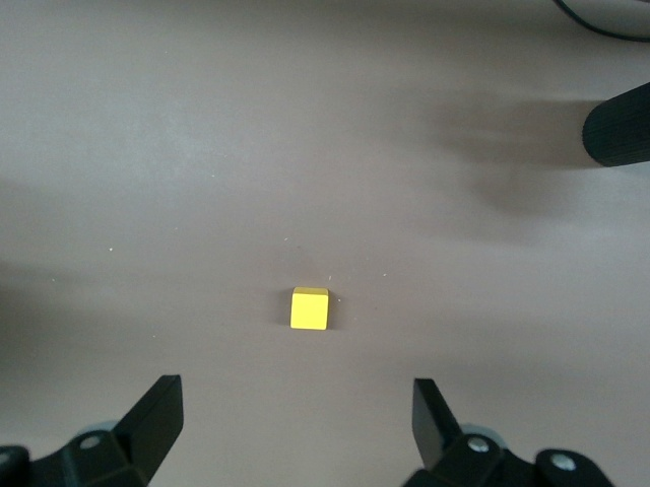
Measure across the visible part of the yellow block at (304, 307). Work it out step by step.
Actual size ~ 5.0 cm
Edges: (291, 307), (328, 309)
Size in the image = sqrt((328 - 291)**2 + (309 - 307)**2) = 37 px
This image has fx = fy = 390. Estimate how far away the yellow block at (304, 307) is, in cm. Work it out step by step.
Distance = focal length * actual size / size in the image = 390 * 5.0 / 37 = 52.7 cm
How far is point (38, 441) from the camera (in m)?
0.62
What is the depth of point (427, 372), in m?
0.60
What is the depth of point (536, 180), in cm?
57.4
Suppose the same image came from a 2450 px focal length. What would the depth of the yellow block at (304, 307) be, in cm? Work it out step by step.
Distance = focal length * actual size / size in the image = 2450 * 5.0 / 37 = 331.1 cm
